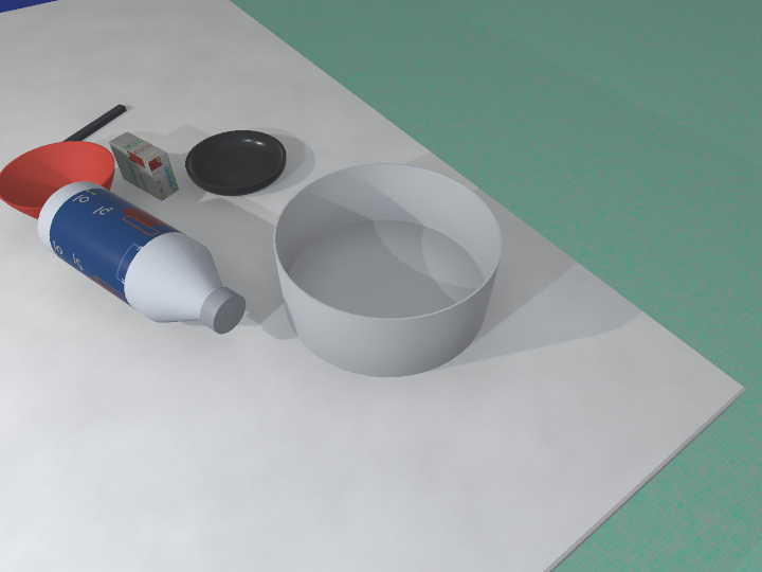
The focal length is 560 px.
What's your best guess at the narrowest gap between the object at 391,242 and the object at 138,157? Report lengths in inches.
5.9

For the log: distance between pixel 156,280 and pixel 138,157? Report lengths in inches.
6.6

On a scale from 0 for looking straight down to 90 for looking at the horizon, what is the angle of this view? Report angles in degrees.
42

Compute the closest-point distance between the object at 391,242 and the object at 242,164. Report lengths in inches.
3.2

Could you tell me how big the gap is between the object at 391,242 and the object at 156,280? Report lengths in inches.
1.0

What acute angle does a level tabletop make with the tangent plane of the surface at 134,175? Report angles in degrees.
90

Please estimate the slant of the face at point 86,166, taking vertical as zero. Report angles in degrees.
31

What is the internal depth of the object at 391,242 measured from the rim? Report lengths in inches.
2.3

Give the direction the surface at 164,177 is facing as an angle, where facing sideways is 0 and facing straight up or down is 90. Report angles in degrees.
0

